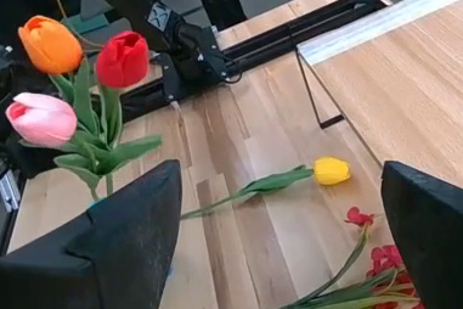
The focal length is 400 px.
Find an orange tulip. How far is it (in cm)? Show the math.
Location: (50, 41)
Edges: (28, 21), (71, 69)
Size in the image = sqrt((71 - 28)**2 + (69 - 21)**2) = 64 px
Real size ~ 5.2 cm
Depth = focal length * real size / size in the image = 400 * 5.2 / 64 = 32.5 cm
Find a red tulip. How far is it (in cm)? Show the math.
Location: (123, 59)
Edges: (97, 59), (148, 59)
Size in the image = 148 - 97 = 51 px
Real size ~ 3.9 cm
Depth = focal length * real size / size in the image = 400 * 3.9 / 51 = 30.6 cm
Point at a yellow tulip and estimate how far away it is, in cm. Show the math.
Location: (331, 168)
Edges: (314, 171), (350, 171)
Size in the image = 350 - 314 = 36 px
Real size ~ 4.5 cm
Depth = focal length * real size / size in the image = 400 * 4.5 / 36 = 50.0 cm
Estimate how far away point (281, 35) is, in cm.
79.0
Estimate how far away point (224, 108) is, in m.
0.70
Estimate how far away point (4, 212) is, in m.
0.69
